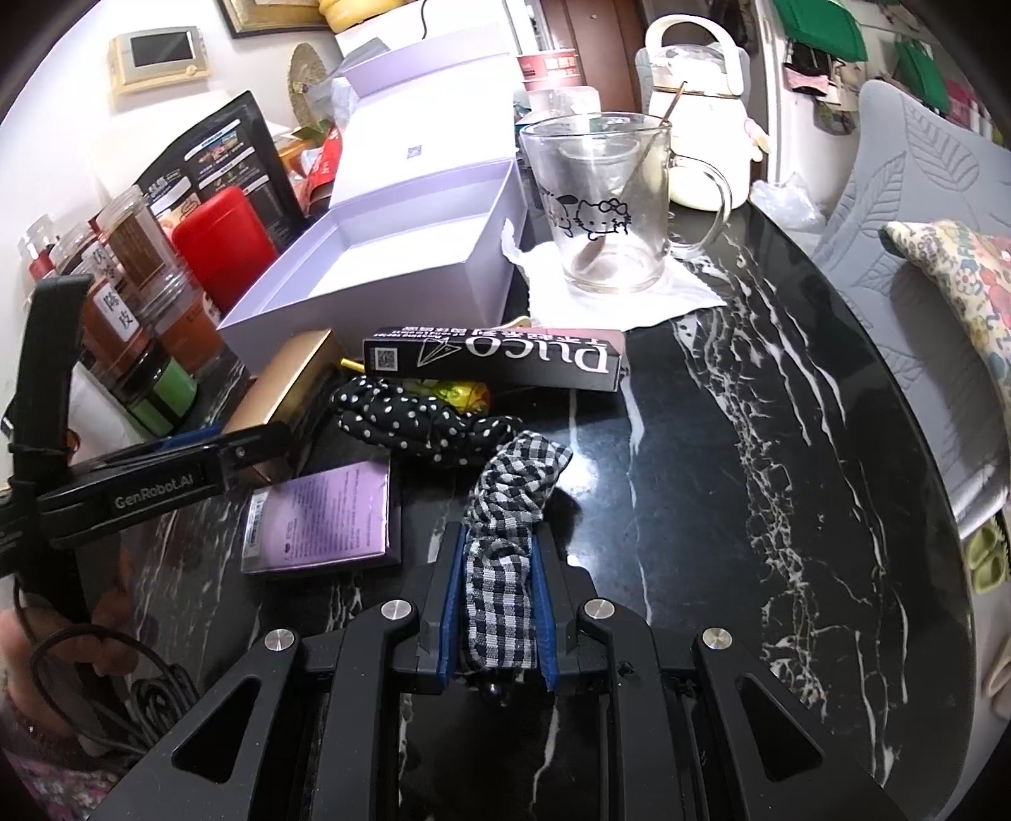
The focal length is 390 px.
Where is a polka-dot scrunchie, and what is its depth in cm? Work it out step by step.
Pixel: (411, 417)
Endpoints: (415, 457), (433, 397)
Span in the image = √((433 - 415)² + (457 - 397)²) = 63 px
Real span ≈ 2.7 cm
Depth = focal length · real span / span in the image = 390 · 2.7 / 63 = 16.7 cm
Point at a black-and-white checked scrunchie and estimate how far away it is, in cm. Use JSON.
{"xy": [506, 499], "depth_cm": 11.5}
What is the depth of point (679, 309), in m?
0.206
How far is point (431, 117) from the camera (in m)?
0.335
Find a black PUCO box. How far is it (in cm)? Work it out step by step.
Pixel: (493, 357)
Endpoints: (363, 355), (625, 362)
Span in the image = √((625 - 363)² + (362 - 355)²) = 262 px
Real span ≈ 11.9 cm
Depth = focal length · real span / span in the image = 390 · 11.9 / 262 = 17.7 cm
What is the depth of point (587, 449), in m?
0.169
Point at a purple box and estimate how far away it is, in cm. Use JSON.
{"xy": [323, 518], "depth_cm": 16.1}
